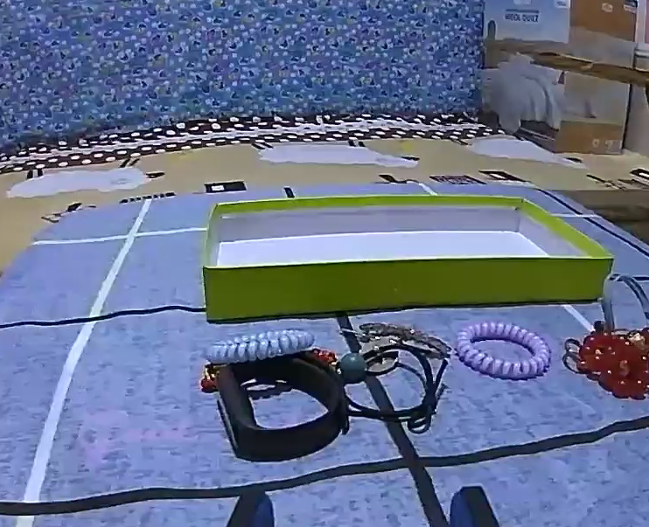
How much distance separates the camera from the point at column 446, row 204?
18.6 inches
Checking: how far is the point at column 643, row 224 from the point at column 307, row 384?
31.8 inches
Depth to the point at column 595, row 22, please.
50.0 inches
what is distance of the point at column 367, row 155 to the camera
47.5 inches
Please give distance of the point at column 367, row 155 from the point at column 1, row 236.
31.0 inches
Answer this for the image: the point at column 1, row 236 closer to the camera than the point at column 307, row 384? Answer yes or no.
No
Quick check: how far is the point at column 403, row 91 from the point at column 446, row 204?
51.1 inches
